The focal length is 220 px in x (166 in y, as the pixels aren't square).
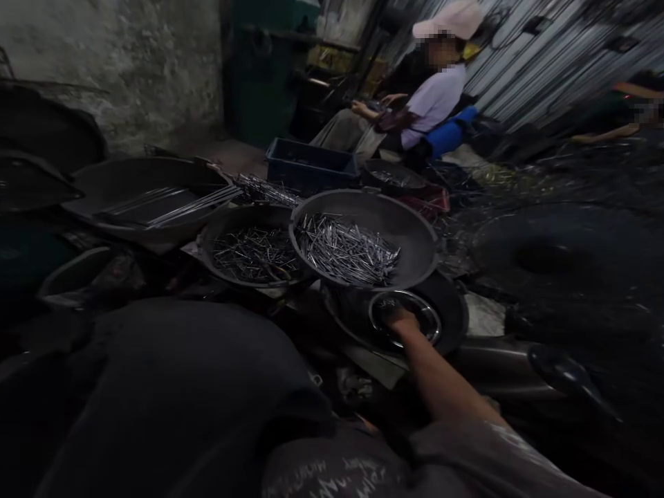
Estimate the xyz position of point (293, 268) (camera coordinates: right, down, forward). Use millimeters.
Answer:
(-124, 78, 650)

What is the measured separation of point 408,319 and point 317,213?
44.4 cm

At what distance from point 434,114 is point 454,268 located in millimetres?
1118

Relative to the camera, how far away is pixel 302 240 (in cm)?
59.0

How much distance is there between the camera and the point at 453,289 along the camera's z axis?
70.5cm

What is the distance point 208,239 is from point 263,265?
0.638ft

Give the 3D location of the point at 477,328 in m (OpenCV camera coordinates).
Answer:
(0.433, 0.329, 0.783)

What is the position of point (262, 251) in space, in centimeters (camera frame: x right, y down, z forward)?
(-22.8, 1.2, 65.6)

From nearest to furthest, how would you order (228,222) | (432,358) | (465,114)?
(432,358), (228,222), (465,114)

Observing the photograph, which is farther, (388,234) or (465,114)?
(465,114)

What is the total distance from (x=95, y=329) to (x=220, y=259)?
389 mm

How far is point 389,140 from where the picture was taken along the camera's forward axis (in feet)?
4.82

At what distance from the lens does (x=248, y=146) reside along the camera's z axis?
1636mm

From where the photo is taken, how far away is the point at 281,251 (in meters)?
0.68

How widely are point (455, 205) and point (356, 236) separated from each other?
122.4 cm

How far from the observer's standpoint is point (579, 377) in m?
0.48

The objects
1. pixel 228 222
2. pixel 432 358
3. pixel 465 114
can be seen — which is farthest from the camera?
pixel 465 114

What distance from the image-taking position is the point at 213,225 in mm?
590

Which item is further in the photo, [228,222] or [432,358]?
[228,222]

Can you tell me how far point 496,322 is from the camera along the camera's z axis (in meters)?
0.81

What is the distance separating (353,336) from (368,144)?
150.1 cm

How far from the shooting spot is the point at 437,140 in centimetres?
133.0
